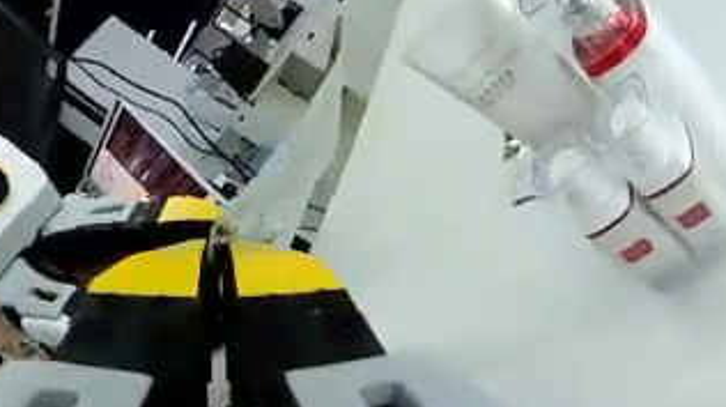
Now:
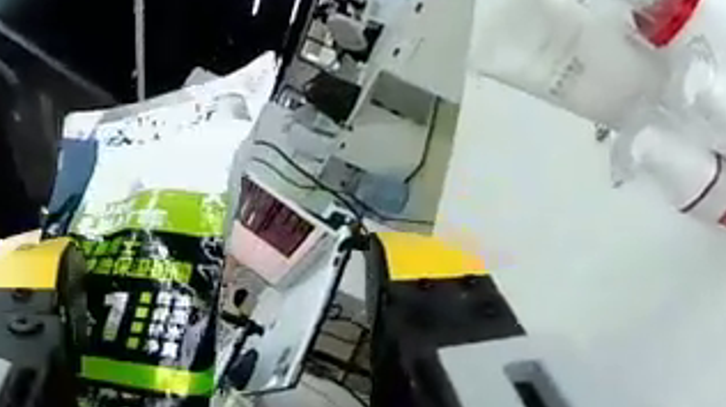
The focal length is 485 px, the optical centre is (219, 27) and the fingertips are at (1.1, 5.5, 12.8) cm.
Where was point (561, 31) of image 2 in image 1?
[502, 41]
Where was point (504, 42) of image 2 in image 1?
[445, 40]
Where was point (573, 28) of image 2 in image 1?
[513, 41]
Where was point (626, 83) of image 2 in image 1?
[554, 105]
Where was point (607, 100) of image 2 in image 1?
[534, 117]
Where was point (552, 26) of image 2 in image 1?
[494, 35]
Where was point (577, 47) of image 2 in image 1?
[514, 60]
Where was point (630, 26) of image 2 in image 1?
[568, 51]
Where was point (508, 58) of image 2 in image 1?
[444, 57]
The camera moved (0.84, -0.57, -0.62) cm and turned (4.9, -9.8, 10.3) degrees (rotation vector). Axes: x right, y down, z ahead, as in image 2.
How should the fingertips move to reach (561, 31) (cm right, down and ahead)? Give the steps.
Match in image 1: (502, 41)
Lens distortion: too large to triangulate
Depth: about 16.9 cm
Right of the camera: about 14.6 cm
Down from the camera: about 0.2 cm
Offset = (right, down, depth) - fingertips = (14.6, 0.2, 16.9) - (1.1, 5.5, 12.8) = (13.5, -5.3, 4.1) cm
Would closing now pinch that exact spot? no
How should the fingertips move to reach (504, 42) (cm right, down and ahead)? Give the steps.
Match in image 1: (445, 40)
Lens distortion: too large to triangulate
Depth: about 18.9 cm
Right of the camera: about 12.7 cm
Down from the camera: about 0.7 cm
Offset = (right, down, depth) - fingertips = (12.7, 0.7, 18.9) - (1.1, 5.5, 12.8) = (11.6, -4.8, 6.1) cm
Would closing now pinch that exact spot? no
